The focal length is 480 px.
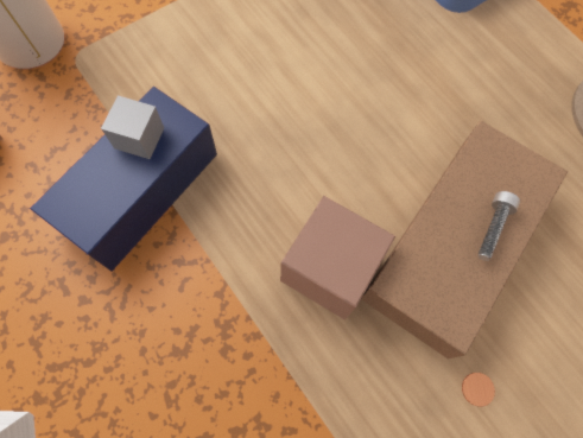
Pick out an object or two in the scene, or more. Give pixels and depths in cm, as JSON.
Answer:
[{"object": "coin", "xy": [477, 389], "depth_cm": 29.4}, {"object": "bolt", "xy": [498, 222], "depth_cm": 28.9}, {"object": "box", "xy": [451, 236], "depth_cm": 29.6}, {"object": "block", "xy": [335, 258], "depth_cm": 27.2}, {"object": "cube", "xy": [133, 127], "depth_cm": 27.9}]

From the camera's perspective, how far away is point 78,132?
1.156 ft

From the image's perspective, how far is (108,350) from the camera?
299 mm

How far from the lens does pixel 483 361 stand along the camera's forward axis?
0.991 feet

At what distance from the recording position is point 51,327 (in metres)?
0.304

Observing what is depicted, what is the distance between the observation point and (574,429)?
28.9 cm

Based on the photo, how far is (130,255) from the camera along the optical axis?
0.321m

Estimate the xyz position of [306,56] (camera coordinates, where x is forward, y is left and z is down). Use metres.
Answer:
(0.381, -0.012, -0.129)

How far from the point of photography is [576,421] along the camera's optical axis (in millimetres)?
291

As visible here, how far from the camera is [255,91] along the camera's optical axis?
36.8 centimetres

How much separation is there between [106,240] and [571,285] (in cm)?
30.6

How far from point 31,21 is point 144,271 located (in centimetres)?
19.1

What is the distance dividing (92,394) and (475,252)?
0.825 feet

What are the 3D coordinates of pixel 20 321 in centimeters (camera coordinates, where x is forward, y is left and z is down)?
(30.4, 17.2, 6.5)
